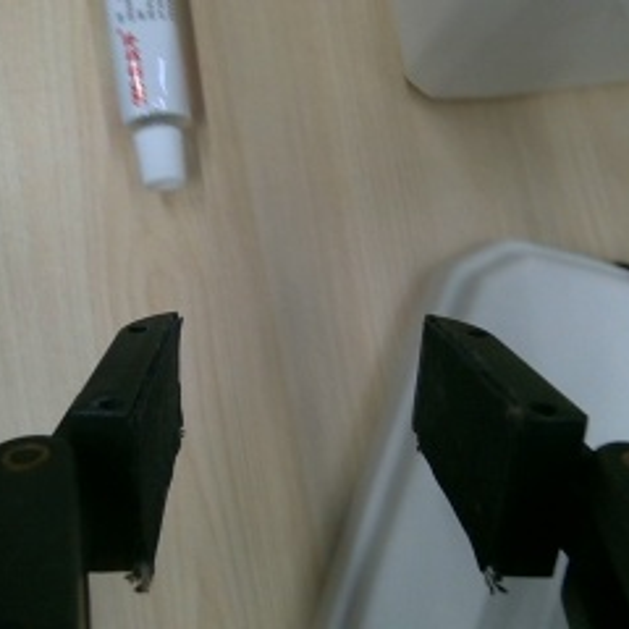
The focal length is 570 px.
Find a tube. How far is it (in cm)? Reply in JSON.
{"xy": [148, 69], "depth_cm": 16.5}
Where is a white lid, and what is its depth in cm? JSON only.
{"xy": [161, 153], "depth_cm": 16.8}
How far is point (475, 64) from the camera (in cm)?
16.2
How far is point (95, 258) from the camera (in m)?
0.19
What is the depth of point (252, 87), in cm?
18.7
